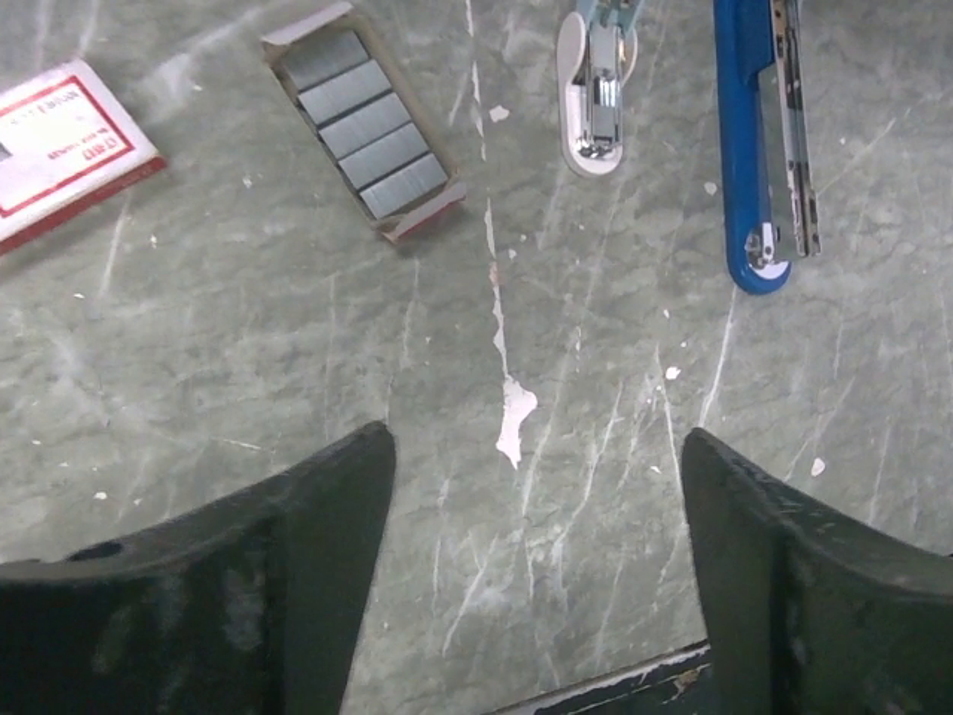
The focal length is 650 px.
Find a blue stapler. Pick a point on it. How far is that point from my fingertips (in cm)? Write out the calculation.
Where the fingertips would meet: at (534, 437), depth ~ 14.9 cm
Blue stapler: at (770, 201), depth ~ 31.7 cm
Forward = object depth - fingertip depth = 31.7 - 14.9 = 16.8 cm
Right of the fingertips ~ 11.0 cm
Down from the fingertips ~ -9.6 cm
Total distance = sqrt(forward**2 + right**2 + down**2) = sqrt(16.8**2 + 11.0**2 + (-9.6)**2) = 22.3 cm
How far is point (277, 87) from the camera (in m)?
0.241
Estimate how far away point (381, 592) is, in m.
0.255
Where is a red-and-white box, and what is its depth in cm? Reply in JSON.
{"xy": [82, 152], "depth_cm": 20.3}
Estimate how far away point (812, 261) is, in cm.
34.8
